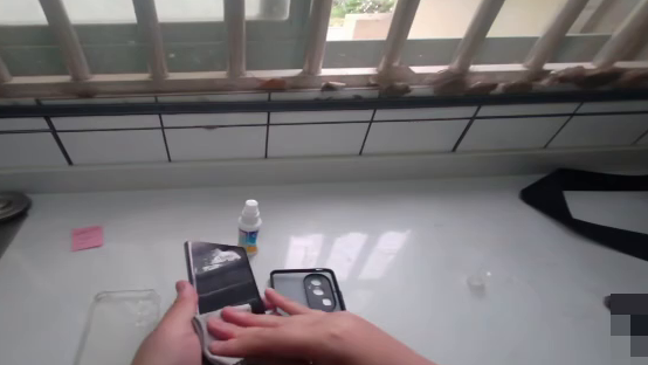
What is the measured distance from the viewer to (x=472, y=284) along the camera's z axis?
1.600ft

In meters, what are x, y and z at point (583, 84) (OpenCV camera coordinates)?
(0.343, -0.177, 0.614)

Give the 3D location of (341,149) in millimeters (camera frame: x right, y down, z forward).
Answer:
(24, -66, 604)

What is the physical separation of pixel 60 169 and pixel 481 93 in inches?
24.61

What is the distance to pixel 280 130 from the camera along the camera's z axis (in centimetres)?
55.4

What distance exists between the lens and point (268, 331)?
26.8 centimetres

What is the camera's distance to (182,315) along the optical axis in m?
0.274

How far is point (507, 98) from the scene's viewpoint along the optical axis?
0.601 m

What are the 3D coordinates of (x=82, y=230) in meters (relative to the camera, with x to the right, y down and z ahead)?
(-0.322, 0.086, 0.447)

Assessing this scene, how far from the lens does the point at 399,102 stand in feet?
1.855

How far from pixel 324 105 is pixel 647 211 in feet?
1.620

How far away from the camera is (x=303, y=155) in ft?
1.944

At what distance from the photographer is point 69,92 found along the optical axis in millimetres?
430

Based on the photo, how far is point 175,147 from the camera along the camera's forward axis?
52.7cm
